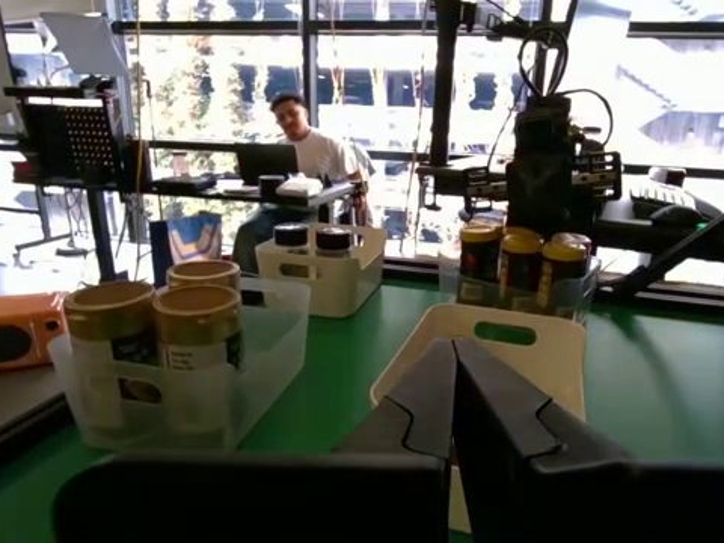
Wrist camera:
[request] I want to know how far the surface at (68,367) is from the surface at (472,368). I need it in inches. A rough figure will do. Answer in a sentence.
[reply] In the real scene, the surface at (68,367) and the surface at (472,368) are separated by 15 inches, point to point.
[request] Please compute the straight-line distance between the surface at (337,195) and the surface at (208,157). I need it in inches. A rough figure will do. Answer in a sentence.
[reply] The distance separating the surface at (337,195) and the surface at (208,157) is roughly 67 inches.
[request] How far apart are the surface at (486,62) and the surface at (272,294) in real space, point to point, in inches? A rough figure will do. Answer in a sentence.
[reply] Taking depth into account, the surface at (486,62) and the surface at (272,294) are 102 inches apart.
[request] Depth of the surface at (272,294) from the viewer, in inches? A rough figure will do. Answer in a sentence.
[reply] The range from the camera to the surface at (272,294) is 21 inches.
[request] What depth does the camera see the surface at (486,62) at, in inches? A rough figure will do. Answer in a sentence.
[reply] From the viewpoint of this photo, the surface at (486,62) is 106 inches away.
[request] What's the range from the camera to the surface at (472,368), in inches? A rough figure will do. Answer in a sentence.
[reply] In this image, the depth of the surface at (472,368) is roughly 3 inches.
